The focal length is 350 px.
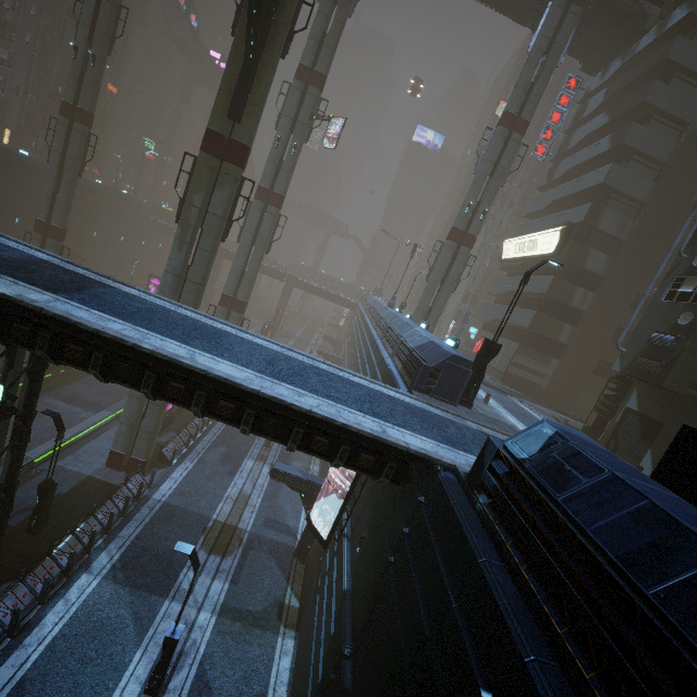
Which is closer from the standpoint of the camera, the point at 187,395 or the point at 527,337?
the point at 187,395

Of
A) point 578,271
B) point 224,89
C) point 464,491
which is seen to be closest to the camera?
point 464,491

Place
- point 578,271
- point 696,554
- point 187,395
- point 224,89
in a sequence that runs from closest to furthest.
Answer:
1. point 696,554
2. point 187,395
3. point 224,89
4. point 578,271

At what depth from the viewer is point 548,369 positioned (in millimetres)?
29453

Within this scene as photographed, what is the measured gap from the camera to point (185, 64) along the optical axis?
6203 cm

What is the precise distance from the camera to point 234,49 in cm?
1608

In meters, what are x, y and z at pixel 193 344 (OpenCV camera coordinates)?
(-4.07, -0.10, 9.15)

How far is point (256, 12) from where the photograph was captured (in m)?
14.6

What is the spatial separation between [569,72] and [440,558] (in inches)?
2623

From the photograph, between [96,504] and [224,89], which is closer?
[224,89]

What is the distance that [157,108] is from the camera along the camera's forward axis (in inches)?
2613

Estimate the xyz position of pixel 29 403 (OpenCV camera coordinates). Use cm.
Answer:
(-1113, 192, 1218)

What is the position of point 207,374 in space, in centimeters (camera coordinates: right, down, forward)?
(-320, 58, 790)

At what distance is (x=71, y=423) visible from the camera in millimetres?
24094

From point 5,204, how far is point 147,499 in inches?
1488

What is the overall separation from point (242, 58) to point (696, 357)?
24541mm

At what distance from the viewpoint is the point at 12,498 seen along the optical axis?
1291 centimetres

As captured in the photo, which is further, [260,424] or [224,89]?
[224,89]

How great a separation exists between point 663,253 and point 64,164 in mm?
47284

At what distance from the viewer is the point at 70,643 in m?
12.2

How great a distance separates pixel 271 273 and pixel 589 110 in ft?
156

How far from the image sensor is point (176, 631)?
11523 millimetres

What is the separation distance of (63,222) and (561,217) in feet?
135
